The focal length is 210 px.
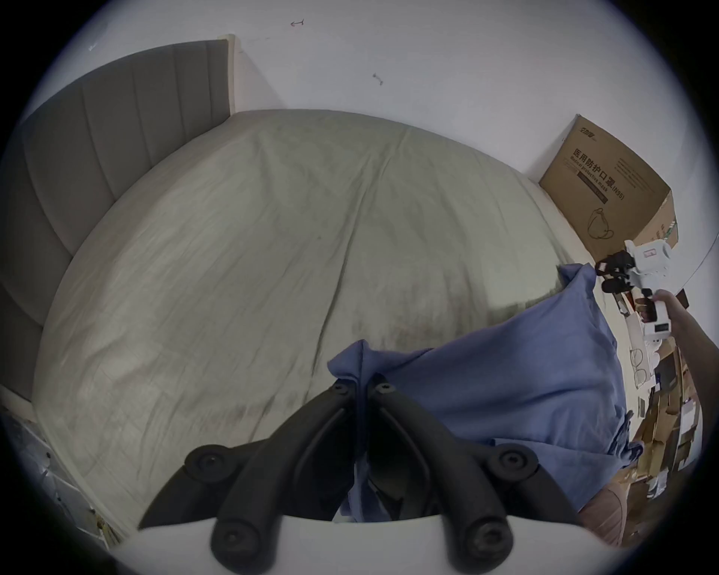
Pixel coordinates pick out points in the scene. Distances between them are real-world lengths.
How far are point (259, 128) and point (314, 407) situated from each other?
2.218 feet

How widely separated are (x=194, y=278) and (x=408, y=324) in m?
0.228

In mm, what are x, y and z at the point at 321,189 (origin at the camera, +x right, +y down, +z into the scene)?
(-58, -150, 296)

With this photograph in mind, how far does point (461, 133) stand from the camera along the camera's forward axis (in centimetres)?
68.1

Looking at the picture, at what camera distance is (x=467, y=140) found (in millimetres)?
702

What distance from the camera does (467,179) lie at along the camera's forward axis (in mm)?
444

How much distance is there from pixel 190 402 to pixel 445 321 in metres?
0.253

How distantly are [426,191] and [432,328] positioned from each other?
10.61 inches

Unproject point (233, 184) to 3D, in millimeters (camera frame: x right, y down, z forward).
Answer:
(-206, -170, 280)

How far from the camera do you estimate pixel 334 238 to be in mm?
244

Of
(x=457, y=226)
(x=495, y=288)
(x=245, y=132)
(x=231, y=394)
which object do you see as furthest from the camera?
(x=245, y=132)

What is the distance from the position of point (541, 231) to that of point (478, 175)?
0.234 metres

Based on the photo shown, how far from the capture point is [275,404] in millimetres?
141

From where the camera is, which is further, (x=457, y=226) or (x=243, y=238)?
(x=457, y=226)

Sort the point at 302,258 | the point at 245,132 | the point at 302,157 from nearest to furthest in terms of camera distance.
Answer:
the point at 302,258 → the point at 302,157 → the point at 245,132

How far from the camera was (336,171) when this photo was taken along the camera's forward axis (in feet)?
1.101

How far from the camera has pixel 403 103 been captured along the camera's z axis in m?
0.615

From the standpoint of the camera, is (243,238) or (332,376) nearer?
(332,376)

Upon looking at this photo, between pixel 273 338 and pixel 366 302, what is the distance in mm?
93

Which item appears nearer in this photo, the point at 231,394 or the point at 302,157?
the point at 231,394

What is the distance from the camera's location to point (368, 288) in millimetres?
214

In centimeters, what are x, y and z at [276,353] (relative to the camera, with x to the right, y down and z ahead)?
(-6.9, 5.4, 16.3)

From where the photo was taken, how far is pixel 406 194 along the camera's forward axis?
32.9 centimetres
